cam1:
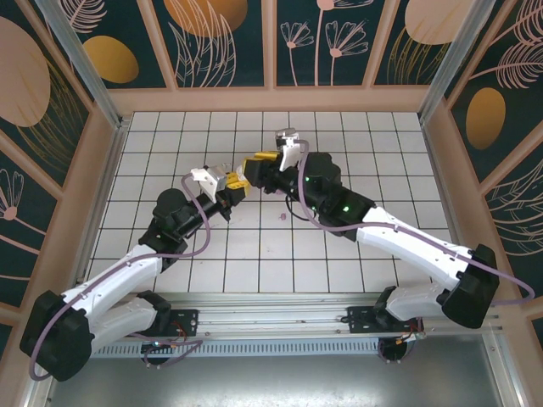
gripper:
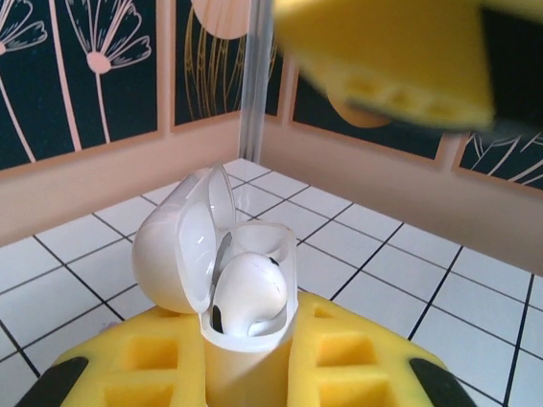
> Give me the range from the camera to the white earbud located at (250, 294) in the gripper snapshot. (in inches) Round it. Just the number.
3
